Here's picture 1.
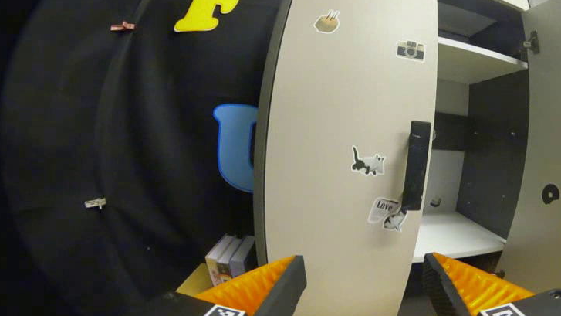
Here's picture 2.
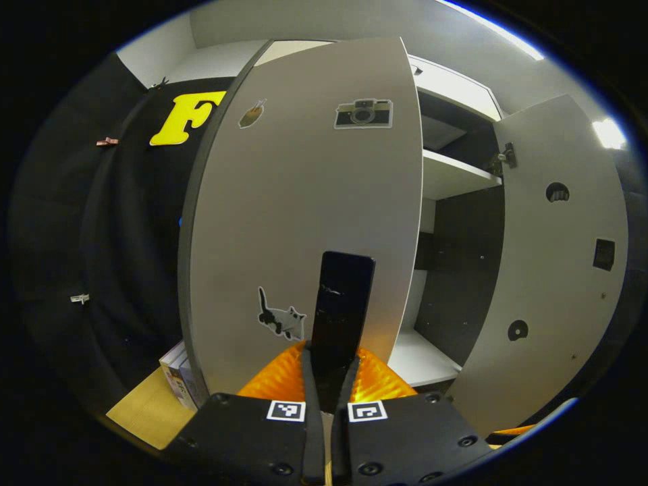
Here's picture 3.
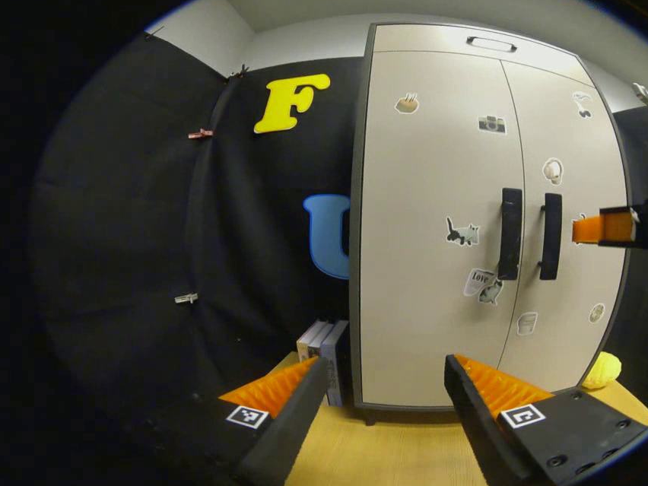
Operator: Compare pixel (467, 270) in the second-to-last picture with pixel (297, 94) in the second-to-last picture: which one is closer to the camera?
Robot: pixel (297, 94) in the second-to-last picture
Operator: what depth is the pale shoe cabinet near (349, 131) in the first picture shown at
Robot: around 328 mm
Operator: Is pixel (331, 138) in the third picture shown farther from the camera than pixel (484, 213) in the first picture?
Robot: yes
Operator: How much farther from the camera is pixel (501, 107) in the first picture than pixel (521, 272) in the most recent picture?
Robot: 109 mm
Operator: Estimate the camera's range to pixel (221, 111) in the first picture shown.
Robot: around 786 mm
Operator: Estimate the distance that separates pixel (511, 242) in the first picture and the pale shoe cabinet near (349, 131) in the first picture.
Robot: around 423 mm
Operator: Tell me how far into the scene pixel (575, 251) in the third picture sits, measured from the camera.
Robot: around 223 mm
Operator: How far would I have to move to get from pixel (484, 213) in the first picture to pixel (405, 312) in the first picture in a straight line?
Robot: around 328 mm
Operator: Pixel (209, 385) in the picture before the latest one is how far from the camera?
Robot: around 139 mm
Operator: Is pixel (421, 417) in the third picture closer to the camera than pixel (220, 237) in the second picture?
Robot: no
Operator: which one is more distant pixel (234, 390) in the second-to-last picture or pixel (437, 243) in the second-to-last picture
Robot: pixel (437, 243) in the second-to-last picture
